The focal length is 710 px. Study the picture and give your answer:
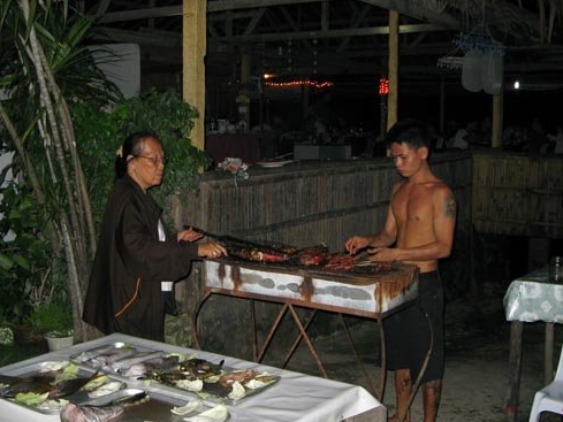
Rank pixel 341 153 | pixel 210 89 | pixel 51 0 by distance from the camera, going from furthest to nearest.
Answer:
pixel 210 89
pixel 341 153
pixel 51 0

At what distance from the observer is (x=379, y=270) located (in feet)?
14.5

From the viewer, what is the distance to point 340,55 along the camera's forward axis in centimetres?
1644

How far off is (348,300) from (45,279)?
2.98 meters

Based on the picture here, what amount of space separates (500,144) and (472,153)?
130cm

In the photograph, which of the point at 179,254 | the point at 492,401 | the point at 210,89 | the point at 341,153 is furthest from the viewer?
the point at 210,89

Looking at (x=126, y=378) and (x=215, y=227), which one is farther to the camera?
(x=215, y=227)

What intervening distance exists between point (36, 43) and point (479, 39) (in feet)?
22.3

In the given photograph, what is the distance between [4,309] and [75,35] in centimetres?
238

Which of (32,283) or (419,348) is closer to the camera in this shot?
(419,348)

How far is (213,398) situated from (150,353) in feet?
2.34

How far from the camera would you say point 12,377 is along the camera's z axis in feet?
10.2

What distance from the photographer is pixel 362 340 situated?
7665 millimetres

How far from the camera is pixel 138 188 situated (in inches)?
165

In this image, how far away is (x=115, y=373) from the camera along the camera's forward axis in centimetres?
324

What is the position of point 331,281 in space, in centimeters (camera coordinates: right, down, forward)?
(30, 43, 434)

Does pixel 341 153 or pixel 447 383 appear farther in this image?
pixel 341 153

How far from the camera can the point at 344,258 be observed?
4827 millimetres

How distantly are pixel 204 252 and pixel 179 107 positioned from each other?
1814mm

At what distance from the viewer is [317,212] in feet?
24.3

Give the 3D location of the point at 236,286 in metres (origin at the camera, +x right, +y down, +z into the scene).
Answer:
(-0.30, 0.51, 4.78)

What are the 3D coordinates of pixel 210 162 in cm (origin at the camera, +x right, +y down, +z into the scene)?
(-59, -40, 583)

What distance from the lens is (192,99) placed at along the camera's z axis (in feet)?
18.9
